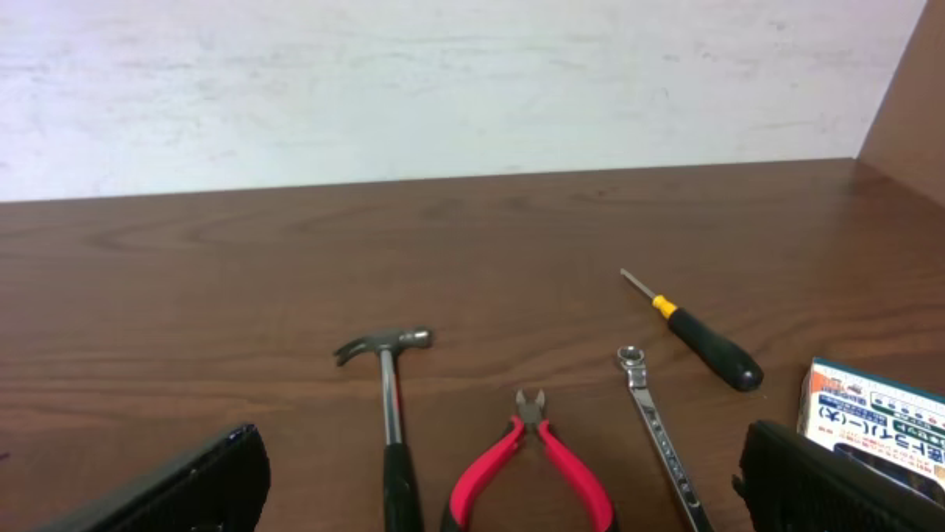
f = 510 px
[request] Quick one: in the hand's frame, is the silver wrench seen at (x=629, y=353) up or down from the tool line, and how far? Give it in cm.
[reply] 11.8 cm down
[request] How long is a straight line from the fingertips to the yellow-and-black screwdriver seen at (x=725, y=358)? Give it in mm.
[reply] 281 mm
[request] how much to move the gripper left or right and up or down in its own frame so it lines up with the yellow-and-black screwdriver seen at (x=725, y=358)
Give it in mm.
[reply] 150 mm right, then 114 mm down
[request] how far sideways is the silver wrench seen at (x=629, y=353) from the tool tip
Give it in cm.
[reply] 9.0 cm right
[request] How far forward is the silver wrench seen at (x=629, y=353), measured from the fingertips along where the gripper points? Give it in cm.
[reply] 22.1 cm
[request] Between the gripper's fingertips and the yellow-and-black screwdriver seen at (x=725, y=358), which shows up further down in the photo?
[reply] the gripper's fingertips
